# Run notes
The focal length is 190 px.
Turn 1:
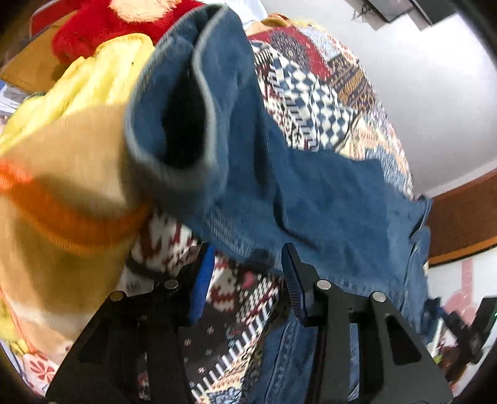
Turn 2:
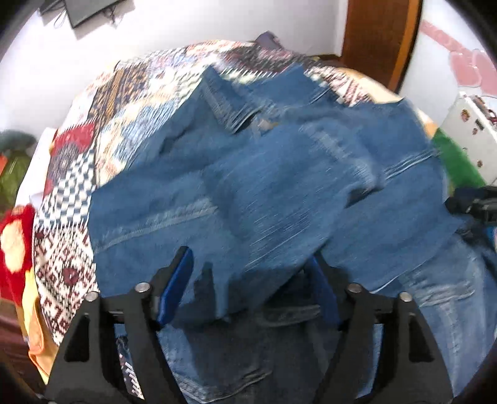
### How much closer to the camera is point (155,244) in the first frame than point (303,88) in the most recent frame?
6.3 inches.

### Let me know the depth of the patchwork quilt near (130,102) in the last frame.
Around 11.3 inches.

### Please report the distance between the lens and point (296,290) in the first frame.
Around 3.1 inches.

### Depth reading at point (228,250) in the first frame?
Around 5.4 inches.

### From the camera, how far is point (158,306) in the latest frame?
Around 2.5 inches.

